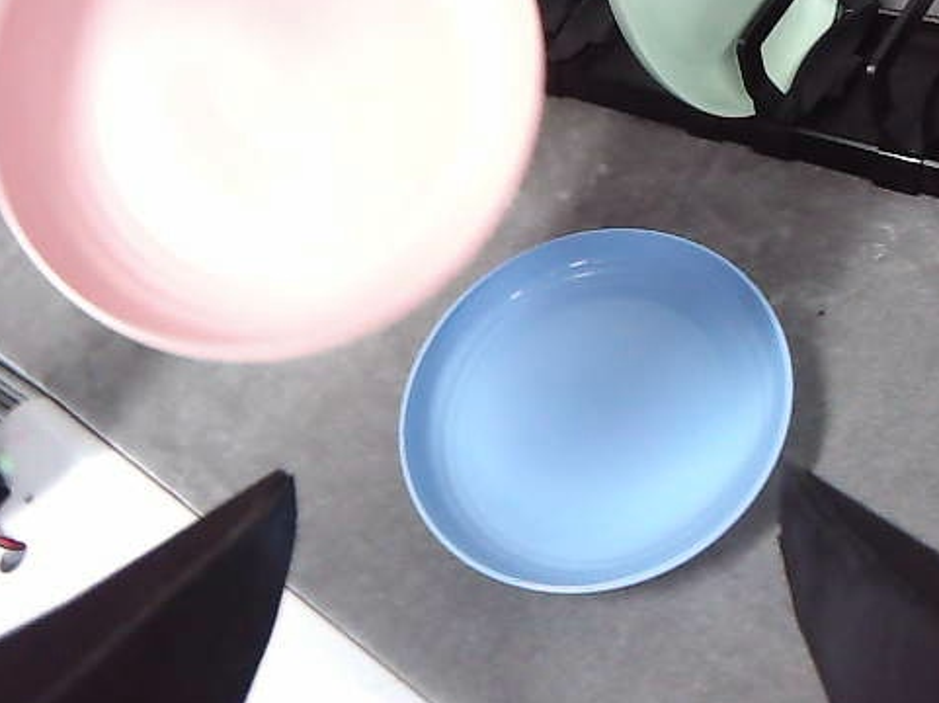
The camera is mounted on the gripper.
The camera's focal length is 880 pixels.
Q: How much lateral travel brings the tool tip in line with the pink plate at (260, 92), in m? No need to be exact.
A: 0.10 to the left
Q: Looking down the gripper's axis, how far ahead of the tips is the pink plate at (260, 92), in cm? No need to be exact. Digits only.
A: 24
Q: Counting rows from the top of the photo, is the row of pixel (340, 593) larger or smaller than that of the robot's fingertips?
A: larger
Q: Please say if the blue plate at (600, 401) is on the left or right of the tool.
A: right
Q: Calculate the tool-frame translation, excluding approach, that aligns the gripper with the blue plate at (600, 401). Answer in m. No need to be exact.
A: 0.03 to the right, 0.14 down
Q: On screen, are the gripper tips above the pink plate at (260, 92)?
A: no
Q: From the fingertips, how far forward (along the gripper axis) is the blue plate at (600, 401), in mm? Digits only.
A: 291
